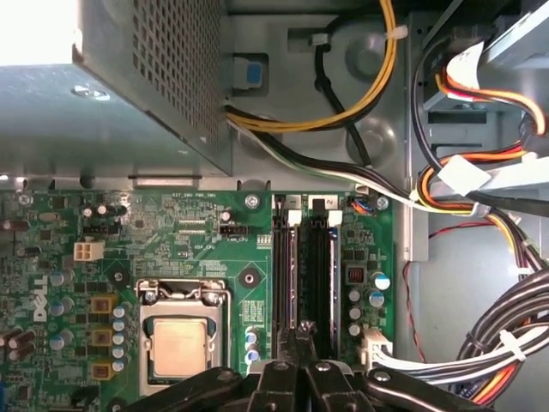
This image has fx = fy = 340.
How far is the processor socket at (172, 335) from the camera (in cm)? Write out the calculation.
Real size: about 5.0 cm
Edges: (139, 337), (231, 334)
Size in pixels = sqrt((231 - 139)^2 + (337 - 334)^2) = 92 px
Depth = focal length * real size / size in pixels = 340 * 5.0 / 92 = 18.5 cm
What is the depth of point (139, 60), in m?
0.073
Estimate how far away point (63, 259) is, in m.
0.192
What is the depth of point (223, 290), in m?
0.189
